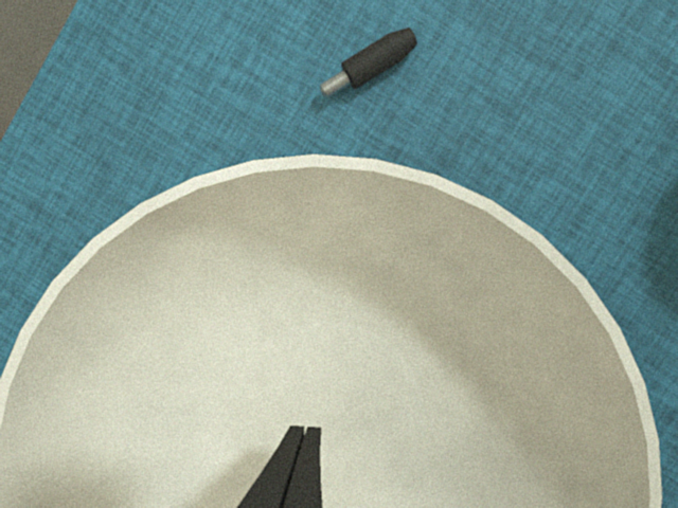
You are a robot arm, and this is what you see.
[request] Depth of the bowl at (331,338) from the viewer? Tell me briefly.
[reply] Maybe 15.8 centimetres.
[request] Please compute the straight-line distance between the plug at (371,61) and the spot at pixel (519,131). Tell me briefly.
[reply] It's about 6.1 centimetres.
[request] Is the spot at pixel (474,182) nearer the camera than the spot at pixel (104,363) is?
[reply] No
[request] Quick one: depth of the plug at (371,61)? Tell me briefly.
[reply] 14.6 centimetres or so.
